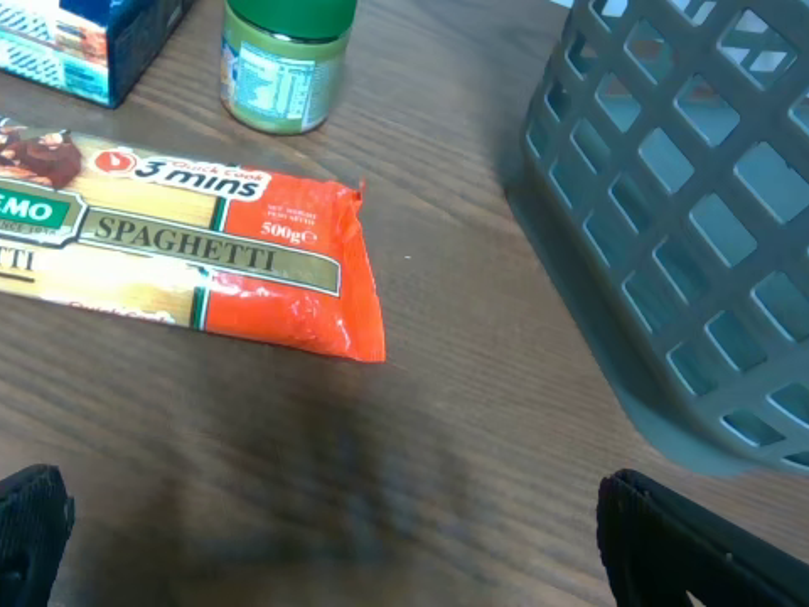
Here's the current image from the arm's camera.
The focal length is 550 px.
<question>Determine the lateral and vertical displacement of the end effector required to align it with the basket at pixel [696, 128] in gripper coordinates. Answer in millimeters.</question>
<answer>136 right, 42 up</answer>
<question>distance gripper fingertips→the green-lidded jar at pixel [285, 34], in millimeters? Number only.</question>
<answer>234</answer>
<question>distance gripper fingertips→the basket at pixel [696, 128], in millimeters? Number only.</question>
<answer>199</answer>
